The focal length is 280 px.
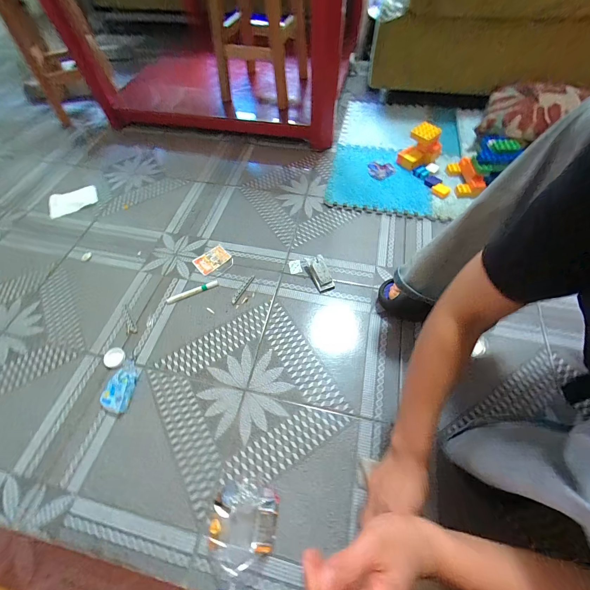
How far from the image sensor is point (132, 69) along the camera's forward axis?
1.149m

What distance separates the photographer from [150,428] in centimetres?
53.7

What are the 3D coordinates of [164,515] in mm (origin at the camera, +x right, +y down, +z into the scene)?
(-218, 367, 466)

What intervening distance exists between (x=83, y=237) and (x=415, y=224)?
37.28 inches

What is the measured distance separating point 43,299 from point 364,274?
0.802m

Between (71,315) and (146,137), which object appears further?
(146,137)

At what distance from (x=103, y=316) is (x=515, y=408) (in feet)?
2.959

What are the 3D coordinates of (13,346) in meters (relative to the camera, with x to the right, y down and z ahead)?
(-0.632, 0.117, 0.629)

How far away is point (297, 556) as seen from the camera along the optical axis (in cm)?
43.4

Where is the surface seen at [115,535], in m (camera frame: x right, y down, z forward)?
(-0.288, 0.387, 0.451)

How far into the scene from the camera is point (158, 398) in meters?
0.568

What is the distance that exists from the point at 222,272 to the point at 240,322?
0.519 ft

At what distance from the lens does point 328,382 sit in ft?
1.898

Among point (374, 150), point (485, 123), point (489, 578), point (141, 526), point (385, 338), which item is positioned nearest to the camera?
point (489, 578)

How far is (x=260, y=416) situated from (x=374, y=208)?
0.651 metres

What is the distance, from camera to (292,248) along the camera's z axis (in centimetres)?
77.7

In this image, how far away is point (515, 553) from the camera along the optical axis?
10.40 inches

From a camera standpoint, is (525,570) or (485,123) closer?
(525,570)

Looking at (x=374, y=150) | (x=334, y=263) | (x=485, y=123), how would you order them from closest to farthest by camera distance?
1. (x=334, y=263)
2. (x=485, y=123)
3. (x=374, y=150)

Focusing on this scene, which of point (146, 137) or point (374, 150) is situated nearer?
point (374, 150)

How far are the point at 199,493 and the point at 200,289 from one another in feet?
1.390

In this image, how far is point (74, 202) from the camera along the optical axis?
0.850 metres

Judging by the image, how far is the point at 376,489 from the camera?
40.1 cm
